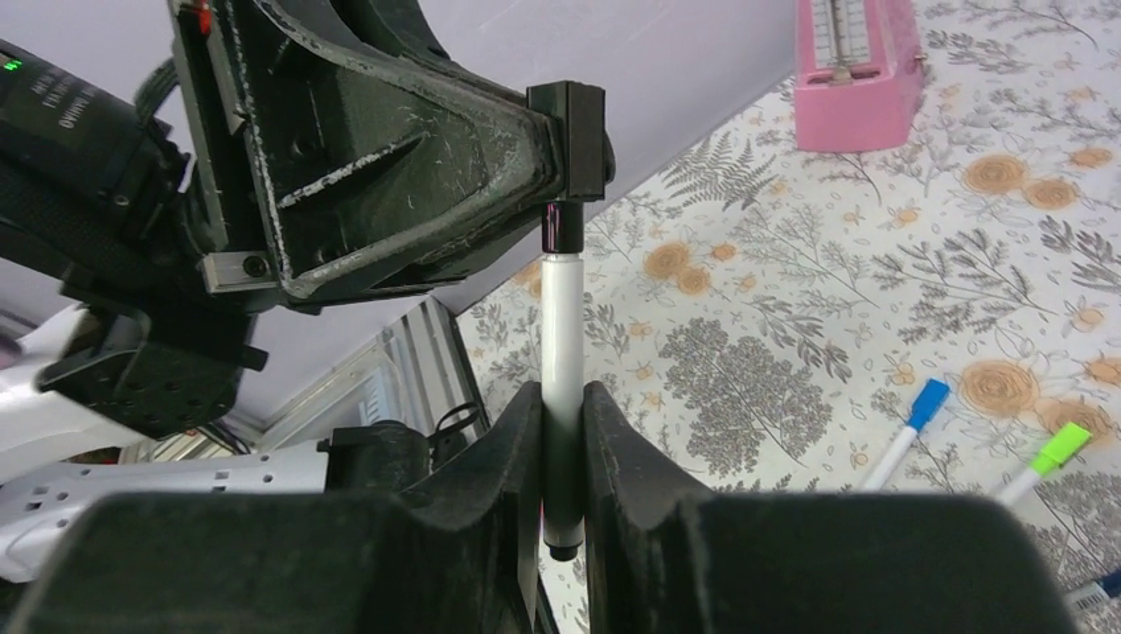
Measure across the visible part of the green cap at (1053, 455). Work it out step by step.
Actual size ~ 3.4 cm
Edge pixels: (1037, 472), (1081, 428)
Size in the image = sqrt((1081 - 1037)**2 + (472 - 428)**2) = 62 px
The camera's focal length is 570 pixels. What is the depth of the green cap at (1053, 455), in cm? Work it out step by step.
Distance = focal length * actual size / size in the image = 570 * 3.4 / 62 = 31.3 cm
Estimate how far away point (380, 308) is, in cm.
69.8
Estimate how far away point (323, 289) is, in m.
0.15
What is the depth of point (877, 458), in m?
0.37
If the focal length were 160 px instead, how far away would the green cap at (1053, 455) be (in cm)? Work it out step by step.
Distance = focal length * actual size / size in the image = 160 * 3.4 / 62 = 8.8 cm
